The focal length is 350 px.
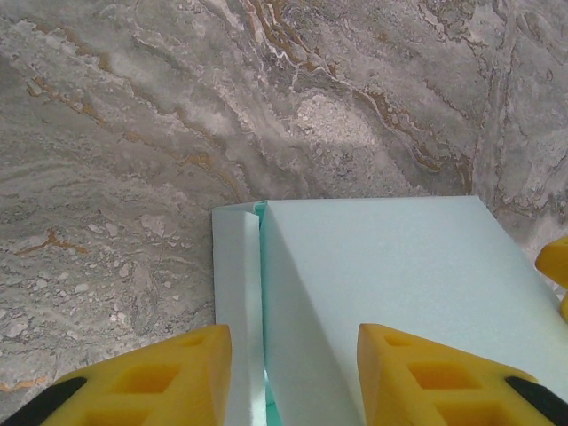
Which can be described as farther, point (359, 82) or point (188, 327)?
point (359, 82)

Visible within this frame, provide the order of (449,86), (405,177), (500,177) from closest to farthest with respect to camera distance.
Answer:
(405,177) → (449,86) → (500,177)

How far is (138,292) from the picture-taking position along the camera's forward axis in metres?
0.14

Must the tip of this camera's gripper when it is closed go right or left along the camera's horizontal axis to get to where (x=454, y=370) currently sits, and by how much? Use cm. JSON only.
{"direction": "right", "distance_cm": 3.2}

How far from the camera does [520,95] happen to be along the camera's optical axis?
308 millimetres

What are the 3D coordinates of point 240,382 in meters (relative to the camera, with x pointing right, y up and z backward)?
(-0.017, -0.062, -0.128)

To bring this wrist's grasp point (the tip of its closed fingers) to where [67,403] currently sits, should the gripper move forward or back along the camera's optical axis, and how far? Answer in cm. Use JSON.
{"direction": "back", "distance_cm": 3.6}

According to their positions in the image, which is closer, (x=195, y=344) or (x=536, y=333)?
(x=195, y=344)

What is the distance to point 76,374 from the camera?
65mm

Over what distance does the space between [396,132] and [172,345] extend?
0.19 meters

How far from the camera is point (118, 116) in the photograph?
13.4 centimetres

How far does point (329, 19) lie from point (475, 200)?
0.13 metres

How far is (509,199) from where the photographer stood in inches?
11.93

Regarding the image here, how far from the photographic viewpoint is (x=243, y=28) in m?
0.16

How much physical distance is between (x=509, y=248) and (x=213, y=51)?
0.17 m

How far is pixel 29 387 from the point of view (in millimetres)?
122

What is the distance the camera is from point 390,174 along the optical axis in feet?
0.72

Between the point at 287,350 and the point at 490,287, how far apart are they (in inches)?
3.76

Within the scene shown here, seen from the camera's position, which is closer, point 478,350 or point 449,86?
point 478,350

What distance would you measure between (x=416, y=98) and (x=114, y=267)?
0.673 ft

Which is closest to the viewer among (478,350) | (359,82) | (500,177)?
(478,350)

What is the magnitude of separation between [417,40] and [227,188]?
0.17 meters

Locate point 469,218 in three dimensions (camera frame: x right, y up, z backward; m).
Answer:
(0.093, -0.003, -0.179)

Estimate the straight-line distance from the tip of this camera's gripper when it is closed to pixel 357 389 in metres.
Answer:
0.02

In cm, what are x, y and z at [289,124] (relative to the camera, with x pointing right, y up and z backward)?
(0.1, 4.5, -17.7)

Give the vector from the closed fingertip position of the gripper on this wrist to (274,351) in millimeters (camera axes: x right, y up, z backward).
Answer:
(-6, -14, -30)

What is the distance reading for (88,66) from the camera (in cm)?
12.8
